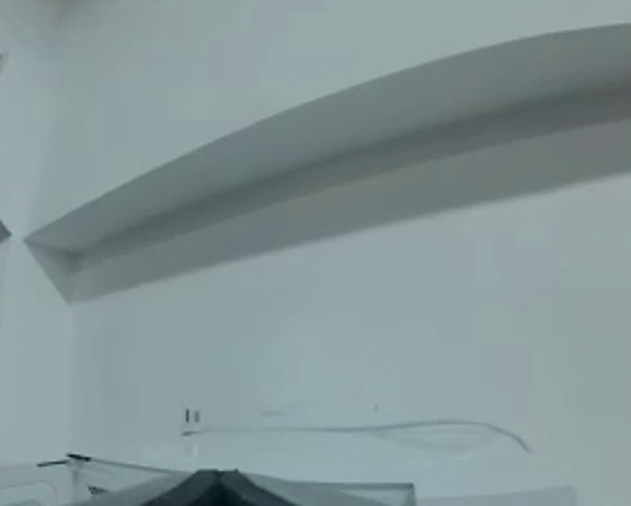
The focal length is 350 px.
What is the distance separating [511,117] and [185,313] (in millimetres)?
696

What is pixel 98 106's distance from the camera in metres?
0.74

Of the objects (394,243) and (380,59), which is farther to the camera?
(394,243)

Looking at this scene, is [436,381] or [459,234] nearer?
[436,381]

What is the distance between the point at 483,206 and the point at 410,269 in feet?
0.50

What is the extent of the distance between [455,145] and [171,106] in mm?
520

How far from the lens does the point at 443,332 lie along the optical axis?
1.706 feet

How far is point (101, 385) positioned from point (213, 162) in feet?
1.84

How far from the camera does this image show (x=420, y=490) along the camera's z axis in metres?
0.19

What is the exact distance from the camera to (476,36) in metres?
0.47

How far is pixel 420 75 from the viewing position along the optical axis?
50.5cm

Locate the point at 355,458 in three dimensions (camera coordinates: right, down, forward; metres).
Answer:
(0.072, 0.303, 0.487)

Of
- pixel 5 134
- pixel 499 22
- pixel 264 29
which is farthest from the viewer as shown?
pixel 5 134

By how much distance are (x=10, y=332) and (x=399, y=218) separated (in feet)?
2.83

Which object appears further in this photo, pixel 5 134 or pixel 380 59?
pixel 5 134

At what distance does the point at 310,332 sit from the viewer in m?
0.57

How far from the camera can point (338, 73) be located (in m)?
0.52

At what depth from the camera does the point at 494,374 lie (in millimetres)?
480

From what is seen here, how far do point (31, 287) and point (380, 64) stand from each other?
88.8 cm

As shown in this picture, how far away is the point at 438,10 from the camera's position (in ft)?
1.67

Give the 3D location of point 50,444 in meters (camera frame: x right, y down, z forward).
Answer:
(-0.615, 0.455, 0.600)

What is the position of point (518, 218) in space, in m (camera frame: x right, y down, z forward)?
(0.313, -0.058, 0.542)

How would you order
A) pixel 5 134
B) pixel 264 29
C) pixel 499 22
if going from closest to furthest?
pixel 499 22
pixel 264 29
pixel 5 134
